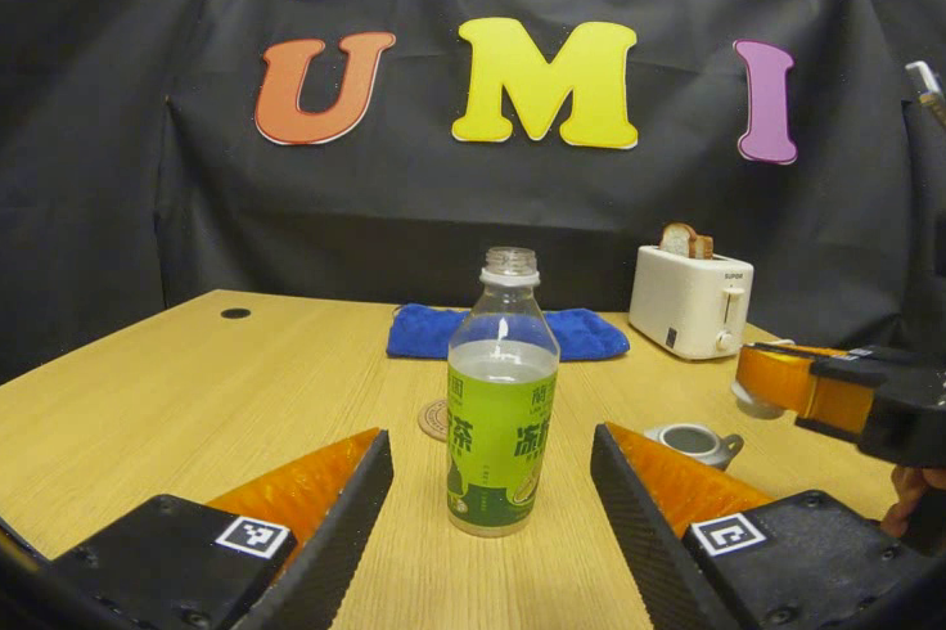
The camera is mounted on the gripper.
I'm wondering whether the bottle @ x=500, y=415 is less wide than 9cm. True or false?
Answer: True.
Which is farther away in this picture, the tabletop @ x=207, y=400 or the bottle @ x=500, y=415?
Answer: The tabletop.
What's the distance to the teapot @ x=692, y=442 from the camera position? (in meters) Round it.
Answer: 0.22m.
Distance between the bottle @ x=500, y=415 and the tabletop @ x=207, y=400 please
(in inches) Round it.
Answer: 13in.
